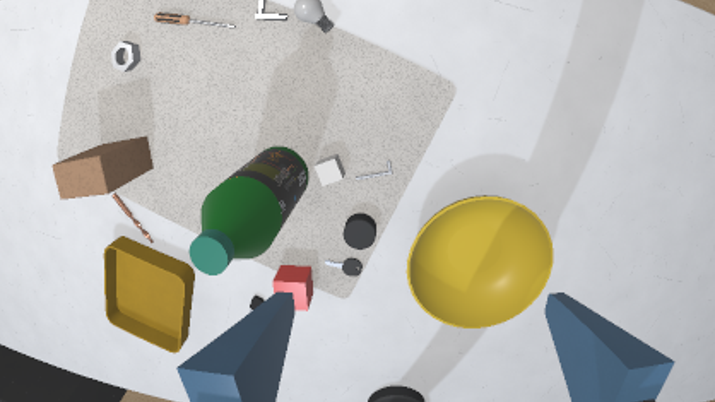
The camera is separated from the bulb at [312, 12] by 0.359 m.
The Euclidean distance from the bowl at [479, 262] to the cube at [330, 170] measures 0.208 m.
The bowl at [479, 262] is farther from the camera than the bottle at [248, 209] by 0.163 m.
The nearer to the camera, of the cylinder at [360, 231] and pixel [351, 372], is the cylinder at [360, 231].
By my estimate, the block at [295, 283] is 0.447 m from the camera.
